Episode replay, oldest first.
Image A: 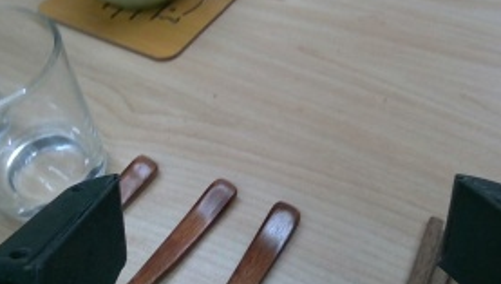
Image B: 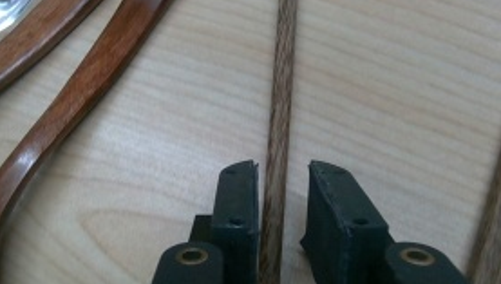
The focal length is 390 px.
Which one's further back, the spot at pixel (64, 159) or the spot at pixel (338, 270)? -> the spot at pixel (64, 159)
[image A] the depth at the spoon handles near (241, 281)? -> 0.181 m
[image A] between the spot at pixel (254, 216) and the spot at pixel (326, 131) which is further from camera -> the spot at pixel (326, 131)
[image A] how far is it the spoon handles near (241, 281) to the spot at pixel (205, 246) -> 0.028 m
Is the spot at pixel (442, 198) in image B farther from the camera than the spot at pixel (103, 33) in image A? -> nope
